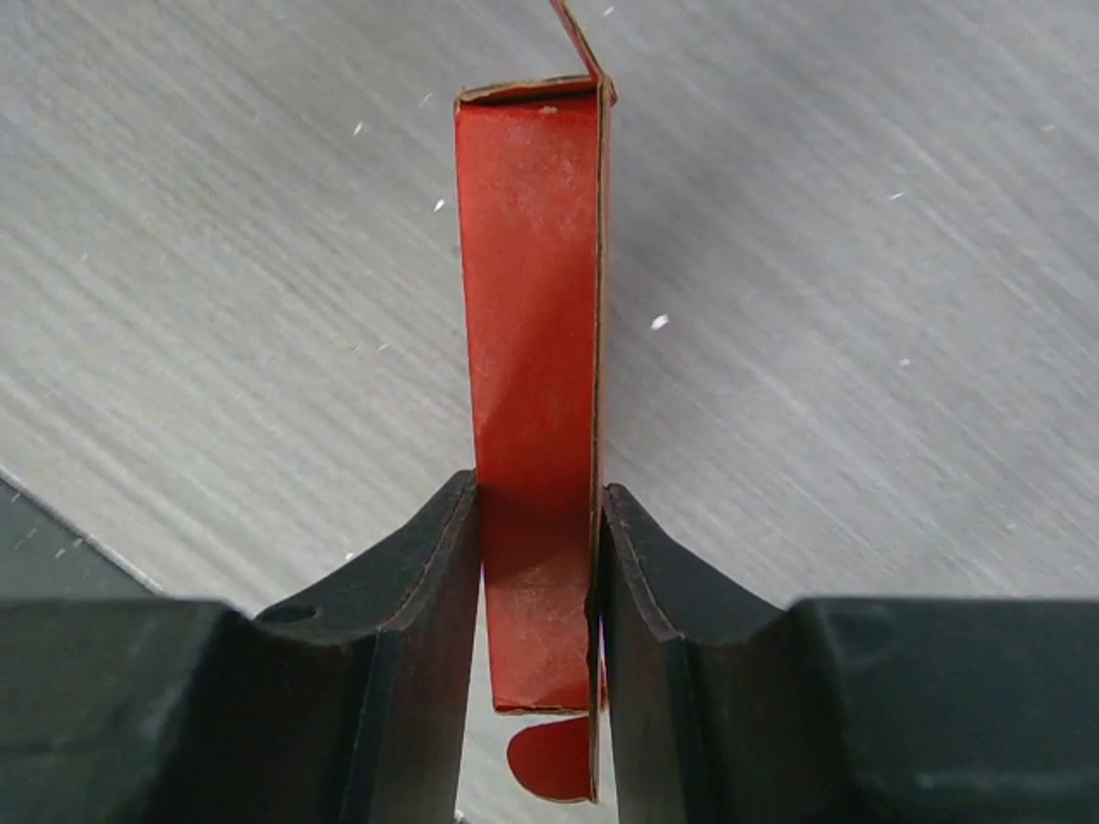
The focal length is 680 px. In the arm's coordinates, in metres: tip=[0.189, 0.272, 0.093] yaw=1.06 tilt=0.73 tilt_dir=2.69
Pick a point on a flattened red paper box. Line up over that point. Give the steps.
Flattened red paper box: pixel (533, 258)
Spot straight below the gripper: (539, 492)
Error right in the image ~ 0.000 m
Error up in the image ~ 0.048 m
Image right, in the arm's axes = (cos(yaw), sin(yaw)) = (cos(1.06), sin(1.06)) = (0.489, 0.872)
Image up, in the arm's axes = (-sin(yaw), cos(yaw)) = (-0.872, 0.489)
Move = error right * image right + error up * image up = 0.000 * (0.489, 0.872) + 0.048 * (-0.872, 0.489) = (-0.042, 0.023) m
Target = tip + move = (0.189, 0.272) + (-0.042, 0.023) = (0.147, 0.295) m
Distance to move = sqrt((-0.042)**2 + 0.023**2) = 0.048 m
Lined up to begin with (within 0.02 m)? 0.048 >= 0.02, so no
